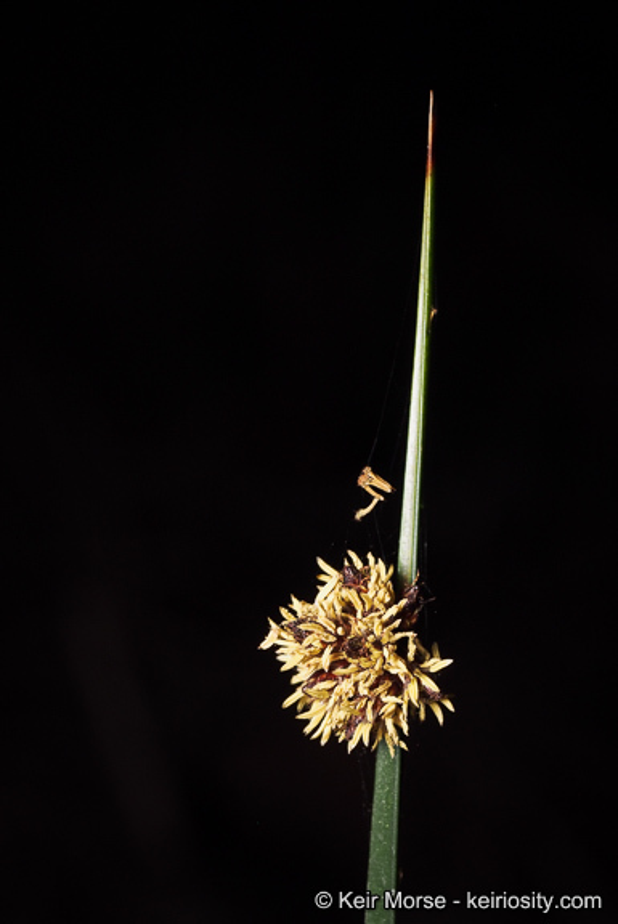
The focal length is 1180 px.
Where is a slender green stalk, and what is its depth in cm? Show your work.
Position in the image: (403, 568)
Endpoints: (378, 921), (429, 106)
Span in the image = sqrt((429 - 378)**2 + (921 - 106)**2) = 817 px
Physical span ~ 6.0 cm
Distance = focal length * physical span / span in the image = 1180 * 6.0 / 817 = 8.7 cm
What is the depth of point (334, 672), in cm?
9.4
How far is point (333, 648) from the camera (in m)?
0.094
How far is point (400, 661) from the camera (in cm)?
9.1
